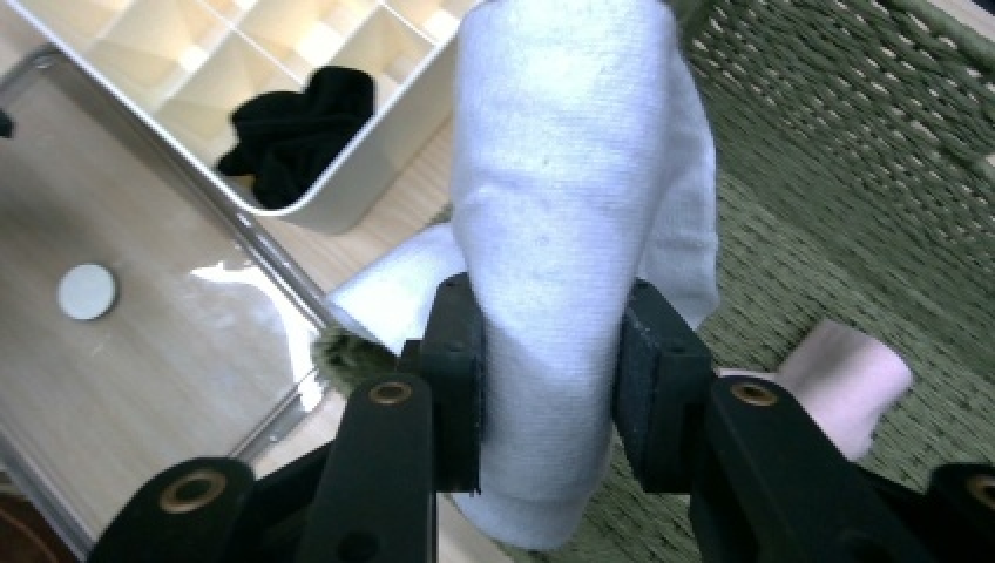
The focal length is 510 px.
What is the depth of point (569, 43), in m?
0.075
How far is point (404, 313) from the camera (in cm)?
11.1
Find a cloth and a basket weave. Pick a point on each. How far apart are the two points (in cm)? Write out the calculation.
Cloth: pixel (294, 127), depth ≈ 24.8 cm
Basket weave: pixel (848, 83), depth ≈ 24.8 cm
Offset in the image plane ≈ 27.2 cm
Depth offset = 24.8 - 24.8 = 0.0 cm
Distance = √(offset in the image plane² + depth offset²) = √(27.2² + 0.0²) = 27.2 cm
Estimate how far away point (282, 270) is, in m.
0.317
